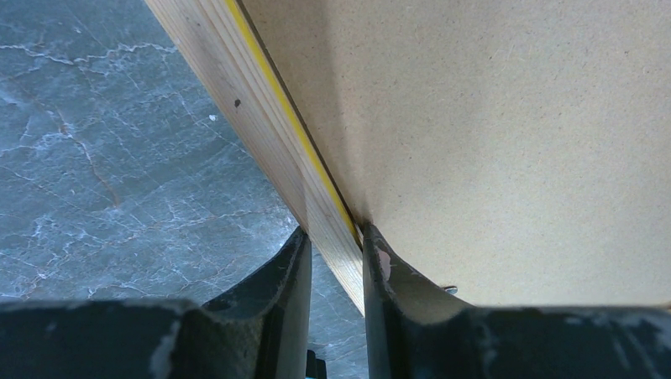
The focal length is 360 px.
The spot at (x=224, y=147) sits 5 inches from the camera.
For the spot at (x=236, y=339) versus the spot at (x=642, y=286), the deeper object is the spot at (x=642, y=286).
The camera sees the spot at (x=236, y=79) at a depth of 4 inches.
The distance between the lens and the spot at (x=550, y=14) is 4 inches.
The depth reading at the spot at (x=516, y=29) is 4 inches.
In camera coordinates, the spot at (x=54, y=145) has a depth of 5 inches.
